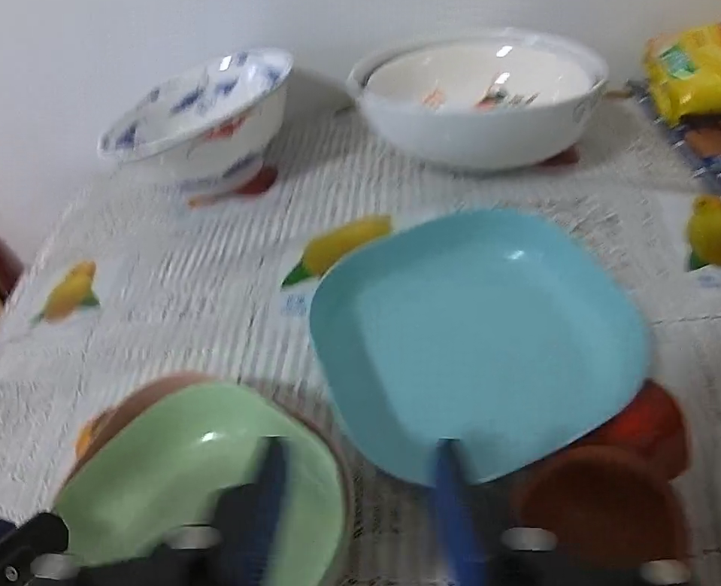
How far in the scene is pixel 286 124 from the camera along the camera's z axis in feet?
1.476

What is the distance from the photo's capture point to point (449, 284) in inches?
9.59

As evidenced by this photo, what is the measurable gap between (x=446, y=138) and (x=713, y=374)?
20.6 centimetres

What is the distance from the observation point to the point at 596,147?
0.322 m

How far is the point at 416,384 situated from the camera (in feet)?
0.693

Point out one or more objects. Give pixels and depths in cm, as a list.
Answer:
- small brown bowl (601, 514): 13.8 cm
- blue plate (473, 341): 22.0 cm

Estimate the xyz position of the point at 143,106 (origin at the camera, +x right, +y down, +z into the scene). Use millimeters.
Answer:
(-210, -186, 391)

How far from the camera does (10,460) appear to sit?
230 mm

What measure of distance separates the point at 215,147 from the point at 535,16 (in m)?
0.317

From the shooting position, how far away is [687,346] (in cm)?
19.3

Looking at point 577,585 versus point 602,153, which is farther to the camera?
point 602,153

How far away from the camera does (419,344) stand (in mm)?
225

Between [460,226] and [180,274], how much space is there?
0.639 feet

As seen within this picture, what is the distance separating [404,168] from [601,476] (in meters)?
0.266

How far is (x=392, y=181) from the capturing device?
33.4 cm

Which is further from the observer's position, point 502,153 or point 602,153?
point 602,153

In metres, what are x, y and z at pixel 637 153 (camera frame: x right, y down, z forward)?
(0.219, -0.116, 0.312)

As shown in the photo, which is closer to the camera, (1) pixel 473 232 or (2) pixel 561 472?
(2) pixel 561 472
